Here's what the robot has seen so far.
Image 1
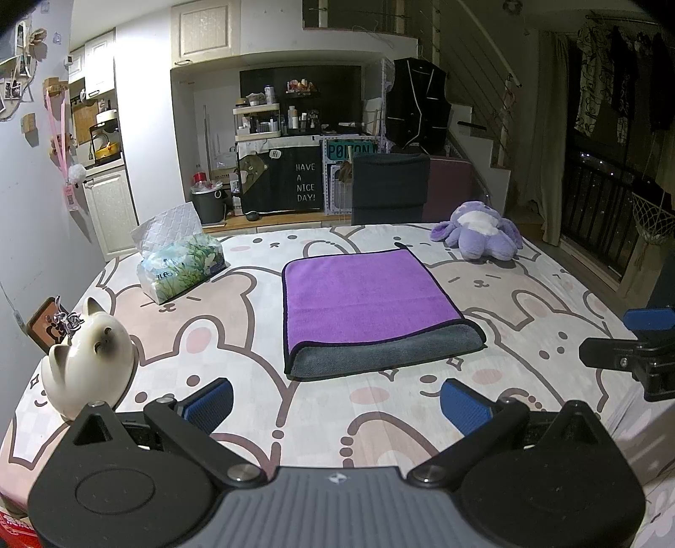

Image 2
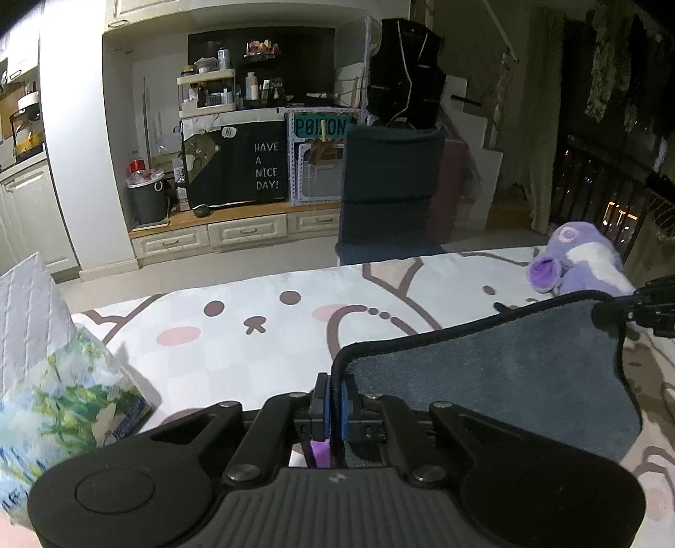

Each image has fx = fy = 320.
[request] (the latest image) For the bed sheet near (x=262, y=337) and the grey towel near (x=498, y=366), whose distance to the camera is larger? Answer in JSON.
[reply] {"value": "bed sheet"}
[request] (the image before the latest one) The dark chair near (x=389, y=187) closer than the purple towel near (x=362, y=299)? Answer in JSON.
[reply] {"value": false}
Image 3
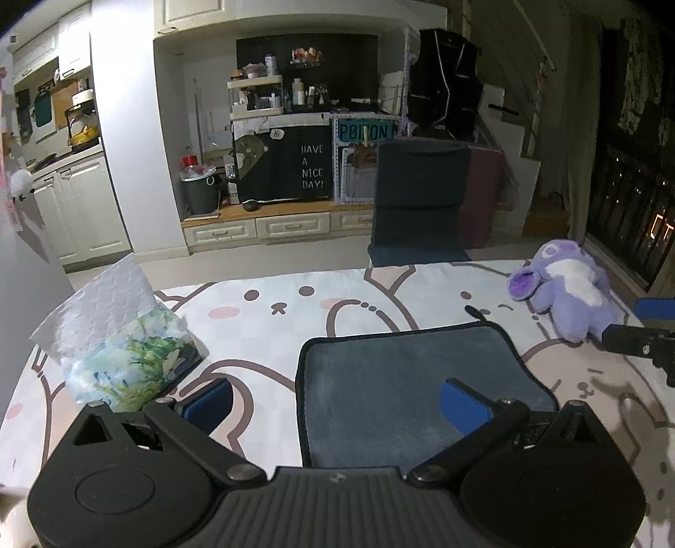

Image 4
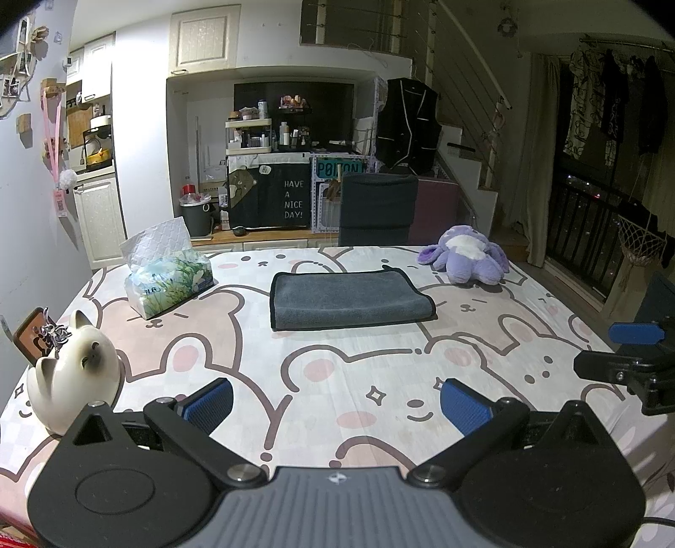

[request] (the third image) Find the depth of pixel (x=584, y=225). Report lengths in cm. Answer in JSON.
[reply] {"value_cm": 217.7}
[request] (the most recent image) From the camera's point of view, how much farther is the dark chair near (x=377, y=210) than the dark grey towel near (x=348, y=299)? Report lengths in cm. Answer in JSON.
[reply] {"value_cm": 83.1}
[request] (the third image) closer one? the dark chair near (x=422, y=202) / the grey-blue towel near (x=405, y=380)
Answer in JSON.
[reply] {"value": "grey-blue towel"}
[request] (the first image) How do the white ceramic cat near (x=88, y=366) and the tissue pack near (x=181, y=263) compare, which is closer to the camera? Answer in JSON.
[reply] {"value": "white ceramic cat"}
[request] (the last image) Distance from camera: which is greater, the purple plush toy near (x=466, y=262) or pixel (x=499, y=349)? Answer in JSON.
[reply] {"value": "purple plush toy near (x=466, y=262)"}
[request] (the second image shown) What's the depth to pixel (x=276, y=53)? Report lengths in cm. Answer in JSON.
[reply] {"value_cm": 129.4}
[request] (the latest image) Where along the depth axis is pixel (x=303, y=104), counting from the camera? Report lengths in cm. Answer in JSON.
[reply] {"value_cm": 188.2}
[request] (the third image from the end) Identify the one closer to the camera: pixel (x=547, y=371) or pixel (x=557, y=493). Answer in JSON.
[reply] {"value": "pixel (x=557, y=493)"}
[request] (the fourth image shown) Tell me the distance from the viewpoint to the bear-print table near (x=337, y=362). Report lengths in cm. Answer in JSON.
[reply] {"value_cm": 47.7}
